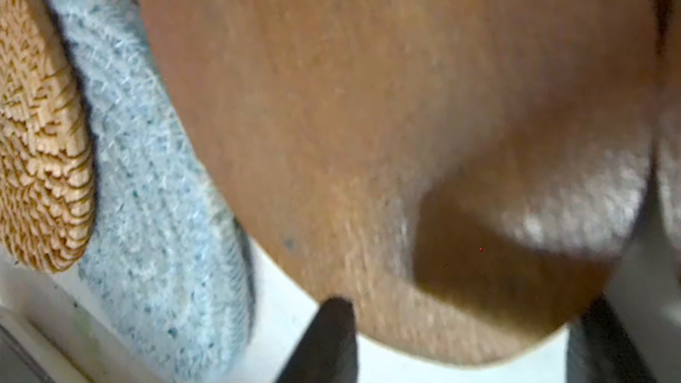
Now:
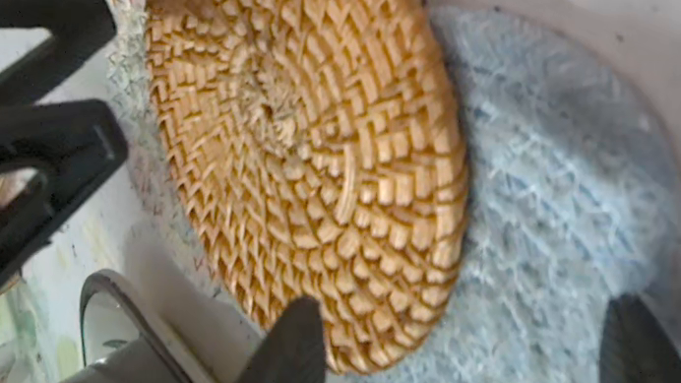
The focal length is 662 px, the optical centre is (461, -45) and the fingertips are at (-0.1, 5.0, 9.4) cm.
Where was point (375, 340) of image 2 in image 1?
[66, 235]
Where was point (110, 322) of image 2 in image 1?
out of view
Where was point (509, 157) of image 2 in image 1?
[92, 67]
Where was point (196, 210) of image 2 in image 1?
out of view
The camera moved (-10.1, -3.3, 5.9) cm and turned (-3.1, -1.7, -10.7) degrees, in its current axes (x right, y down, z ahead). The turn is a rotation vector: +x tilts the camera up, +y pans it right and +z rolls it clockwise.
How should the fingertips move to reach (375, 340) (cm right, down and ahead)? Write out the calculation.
Same point in image 1: (66, 235)
Lens distortion: small
Corrected for the turn = (66, 235) rotated by (3.1, 1.7, 10.7) degrees = (59, 116)
Parallax in x = 59 - 375 = -316 px
Pixels from centre = 59 - 461 = -402 px
Depth = (focal length * move right - pixels from centre * move ahead) / parallax = (662 * (-10.1) - (-402) * 5.9) / (-316) = (-6686.2 - (-2371.8)) / (-316) = -4314.4 / (-316) = 13.7 cm
Right of the camera: about -1.8 cm
Down from the camera: about 7.4 cm
Offset = (right, down, depth) - fingertips = (-1.8, 7.4, 13.7) - (-0.1, 5.0, 9.4) = (-1.7, 2.4, 4.3) cm
Between the fingers? no
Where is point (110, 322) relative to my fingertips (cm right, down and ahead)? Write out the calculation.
Same point in image 1: out of view, so can't triangulate
Depth by eye: about 24.4 cm
Right of the camera: about -12.9 cm
Down from the camera: about 12.6 cm
Offset = (right, down, depth) - fingertips = (-12.9, 12.6, 24.4) - (-0.1, 5.0, 9.4) = (-12.8, 7.6, 15.0) cm
Between the fingers? no
